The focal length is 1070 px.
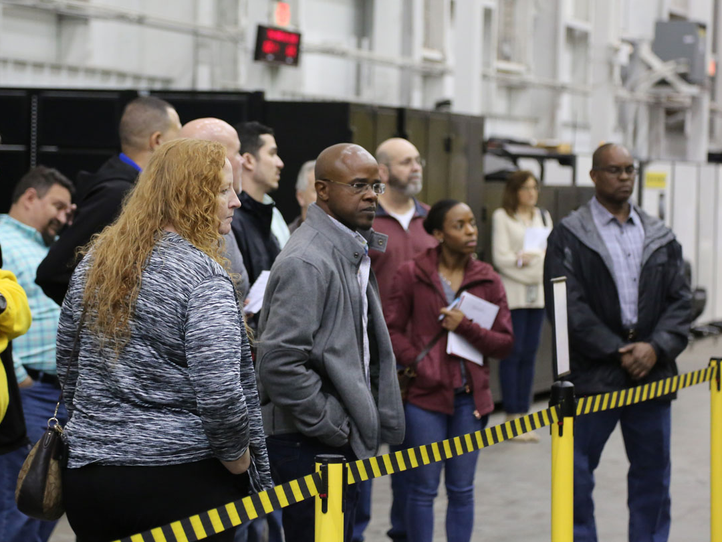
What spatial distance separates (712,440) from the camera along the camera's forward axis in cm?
440

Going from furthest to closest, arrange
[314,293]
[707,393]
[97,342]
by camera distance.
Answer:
[707,393], [314,293], [97,342]

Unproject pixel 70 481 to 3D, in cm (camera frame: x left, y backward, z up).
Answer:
(68, -247, -49)

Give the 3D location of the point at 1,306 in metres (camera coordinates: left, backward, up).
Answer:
(1.01, -2.98, -0.10)

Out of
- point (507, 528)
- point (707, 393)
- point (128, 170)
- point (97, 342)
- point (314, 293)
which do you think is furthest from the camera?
point (707, 393)

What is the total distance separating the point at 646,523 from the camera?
14.5ft

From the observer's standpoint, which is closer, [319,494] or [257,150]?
[319,494]

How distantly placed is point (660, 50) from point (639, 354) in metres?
15.4

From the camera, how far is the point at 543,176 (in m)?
9.68

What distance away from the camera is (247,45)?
12.5 m

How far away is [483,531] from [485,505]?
19.4 inches

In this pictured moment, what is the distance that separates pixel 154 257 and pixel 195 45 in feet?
35.4

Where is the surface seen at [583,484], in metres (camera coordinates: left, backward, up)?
(-0.89, -4.31, -0.85)

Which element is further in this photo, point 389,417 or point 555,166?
point 555,166

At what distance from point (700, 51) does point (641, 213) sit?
1443cm

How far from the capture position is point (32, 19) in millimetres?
11005

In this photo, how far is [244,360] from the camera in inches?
99.8

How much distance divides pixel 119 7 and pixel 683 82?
1060 centimetres

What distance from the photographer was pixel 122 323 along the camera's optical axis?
2.39 m

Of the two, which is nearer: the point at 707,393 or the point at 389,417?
the point at 389,417

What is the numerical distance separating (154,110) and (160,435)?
1.79 metres

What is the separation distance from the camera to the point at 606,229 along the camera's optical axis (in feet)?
14.5

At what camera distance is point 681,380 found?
4.28 metres
